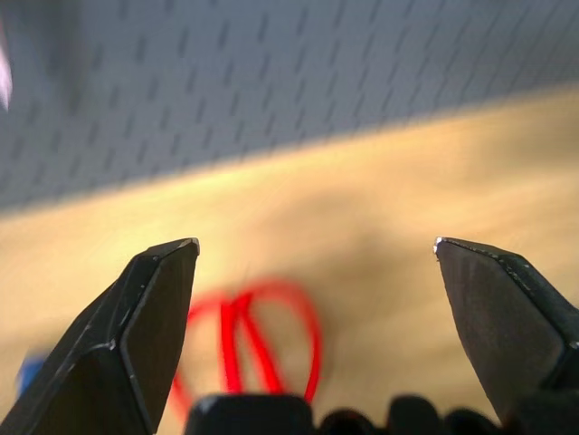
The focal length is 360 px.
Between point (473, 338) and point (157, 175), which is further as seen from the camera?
point (157, 175)

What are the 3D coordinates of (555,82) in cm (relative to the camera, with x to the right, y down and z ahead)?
(24.3, -12.5, 32.1)

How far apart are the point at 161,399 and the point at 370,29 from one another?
241 mm

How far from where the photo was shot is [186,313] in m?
0.093

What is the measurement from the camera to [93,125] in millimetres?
231

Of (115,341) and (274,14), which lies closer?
(115,341)

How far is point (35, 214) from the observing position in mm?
268

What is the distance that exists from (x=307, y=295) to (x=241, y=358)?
2.08 inches

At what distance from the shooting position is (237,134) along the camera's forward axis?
0.880ft

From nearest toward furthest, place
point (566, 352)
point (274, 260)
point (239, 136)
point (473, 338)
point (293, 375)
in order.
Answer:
point (566, 352), point (473, 338), point (293, 375), point (274, 260), point (239, 136)

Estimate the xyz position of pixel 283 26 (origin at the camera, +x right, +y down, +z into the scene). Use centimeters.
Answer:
(-0.3, -11.6, 21.2)

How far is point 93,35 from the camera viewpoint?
7.43 inches

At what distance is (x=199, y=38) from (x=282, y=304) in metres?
0.164

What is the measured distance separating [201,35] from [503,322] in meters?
0.204

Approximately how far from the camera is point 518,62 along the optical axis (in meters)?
0.293

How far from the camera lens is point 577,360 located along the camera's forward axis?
0.059 meters

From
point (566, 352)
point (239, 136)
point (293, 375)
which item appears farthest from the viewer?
point (239, 136)

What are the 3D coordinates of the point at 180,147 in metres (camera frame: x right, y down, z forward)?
(-0.080, -0.054, 0.264)

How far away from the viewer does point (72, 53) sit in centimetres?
19.3

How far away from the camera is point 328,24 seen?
0.722 ft

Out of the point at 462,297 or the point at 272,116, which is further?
the point at 272,116

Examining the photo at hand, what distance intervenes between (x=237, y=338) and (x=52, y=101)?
7.06 inches

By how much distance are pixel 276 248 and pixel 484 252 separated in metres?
0.164
